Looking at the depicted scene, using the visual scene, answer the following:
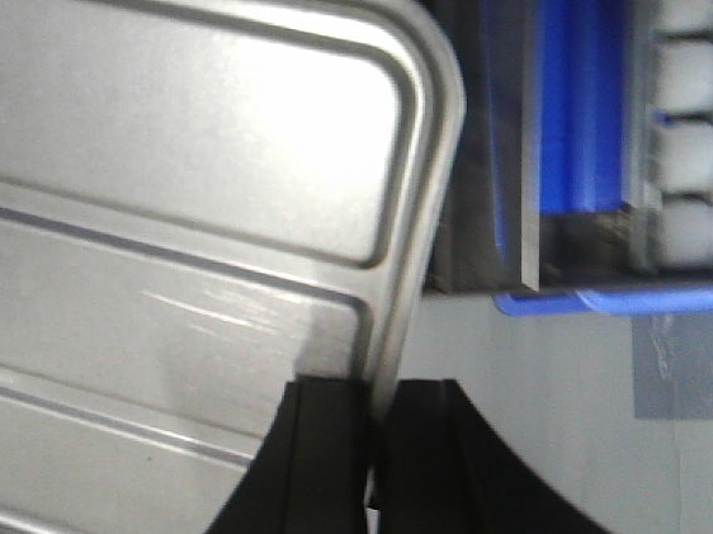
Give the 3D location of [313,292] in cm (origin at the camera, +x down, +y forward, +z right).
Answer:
(0.5, 12.4, -0.8)

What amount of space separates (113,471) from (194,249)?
0.055m

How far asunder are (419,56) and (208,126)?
0.042 metres

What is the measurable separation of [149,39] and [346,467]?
87 millimetres

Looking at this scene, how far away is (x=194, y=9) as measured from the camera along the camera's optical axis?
0.386ft

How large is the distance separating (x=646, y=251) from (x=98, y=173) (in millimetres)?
243

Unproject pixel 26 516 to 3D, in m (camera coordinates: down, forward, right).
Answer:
(0.057, 0.148, -0.076)

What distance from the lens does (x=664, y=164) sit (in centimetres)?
27.0

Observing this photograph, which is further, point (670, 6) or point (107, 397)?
point (670, 6)

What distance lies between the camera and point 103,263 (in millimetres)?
132

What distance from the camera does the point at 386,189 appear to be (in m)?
0.119

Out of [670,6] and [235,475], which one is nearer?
[235,475]

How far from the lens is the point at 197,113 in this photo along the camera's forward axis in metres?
0.122

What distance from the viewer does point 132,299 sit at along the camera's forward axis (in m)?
0.133

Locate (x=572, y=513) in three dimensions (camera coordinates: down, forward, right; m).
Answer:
(0.029, 0.074, 0.025)

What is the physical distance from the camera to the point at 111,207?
0.129 metres

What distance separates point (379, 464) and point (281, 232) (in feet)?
0.158

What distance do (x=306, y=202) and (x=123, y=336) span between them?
5.0 centimetres

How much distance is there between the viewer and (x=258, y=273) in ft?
0.414

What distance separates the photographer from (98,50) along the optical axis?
0.122 metres
